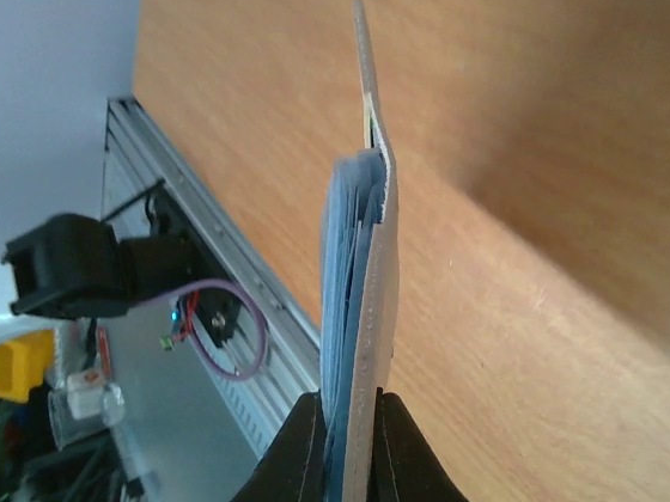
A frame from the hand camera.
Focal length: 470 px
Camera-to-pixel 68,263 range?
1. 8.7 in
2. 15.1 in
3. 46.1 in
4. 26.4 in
2.
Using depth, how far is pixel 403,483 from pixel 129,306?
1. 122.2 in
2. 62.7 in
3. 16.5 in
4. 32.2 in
3.
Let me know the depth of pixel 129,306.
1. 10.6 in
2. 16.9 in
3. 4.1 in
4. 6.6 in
2.
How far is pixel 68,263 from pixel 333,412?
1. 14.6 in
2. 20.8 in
1.
